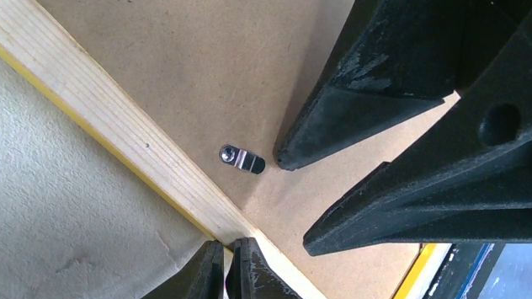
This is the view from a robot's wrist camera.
> Along the gripper's pointing direction, how far is the fingertip plane from the small metal clip? Roughly is fine.
27 mm.
> how much do we shift the wrist sideways to center the fingers on the small metal clip
Roughly is fine.
Roughly 3 mm right for the small metal clip.
